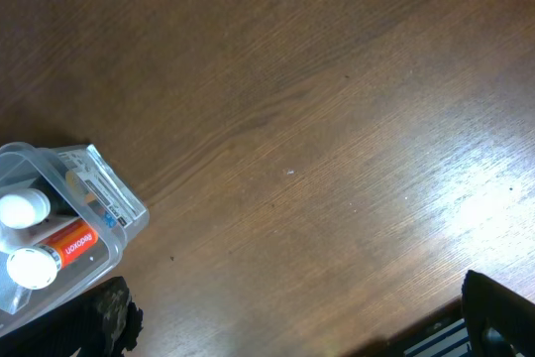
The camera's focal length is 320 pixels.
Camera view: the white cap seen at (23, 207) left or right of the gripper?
For the white cap seen at (23, 207), it's left.
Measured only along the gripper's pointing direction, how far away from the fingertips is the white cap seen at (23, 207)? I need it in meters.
0.146 m.
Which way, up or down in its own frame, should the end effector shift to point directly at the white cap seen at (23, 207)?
Go down.
